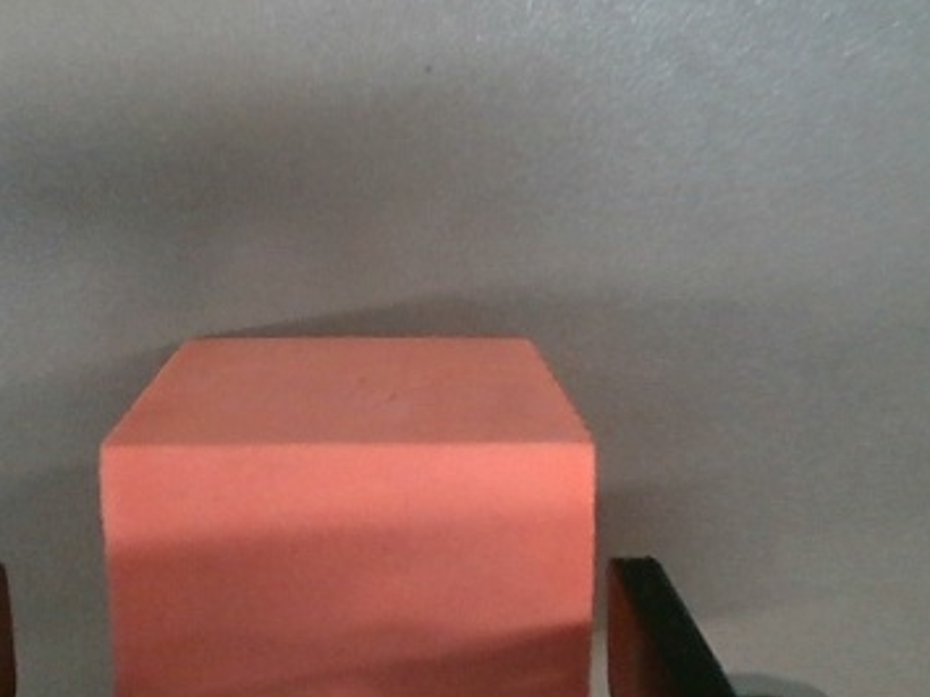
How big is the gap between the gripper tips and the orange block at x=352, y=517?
roughly 4.2 cm
